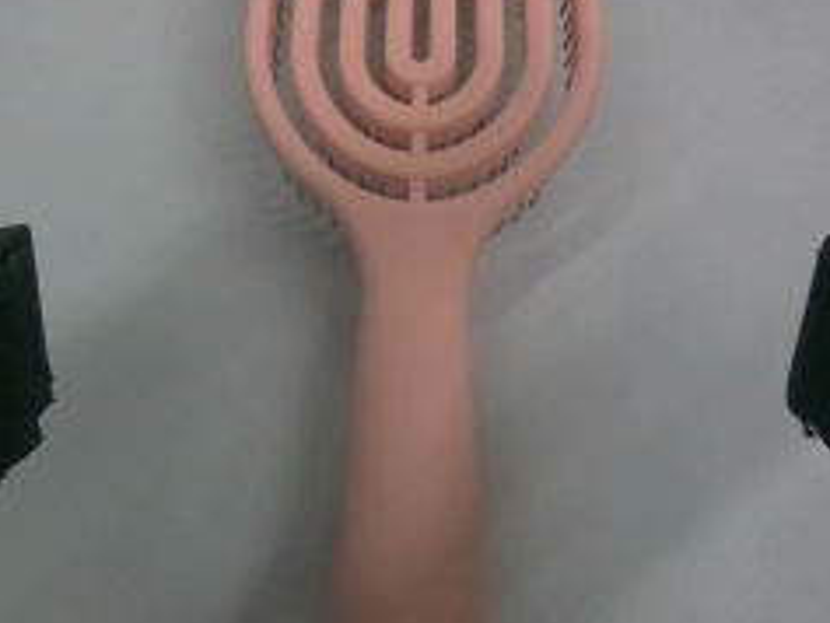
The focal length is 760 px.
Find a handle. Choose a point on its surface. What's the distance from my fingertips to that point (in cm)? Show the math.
Where the fingertips would meet: pixel (411, 281), depth ≈ 11.4 cm
Handle: pixel (404, 607), depth ≈ 11.7 cm
Ahead = object depth − fingertip depth = 11.7 − 11.4 = 0.3 cm
Right of the fingertips ≈ -0.1 cm
Down from the fingertips ≈ 5.1 cm
Straight-line distance = √(ahead² + right² + down²) = √(0.3² + (-0.1)² + 5.1²) = 5.1 cm
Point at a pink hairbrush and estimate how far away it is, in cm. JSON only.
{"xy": [425, 26], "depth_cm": 16.3}
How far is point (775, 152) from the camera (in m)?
0.176
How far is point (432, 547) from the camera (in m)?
0.120
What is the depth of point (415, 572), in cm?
11.8
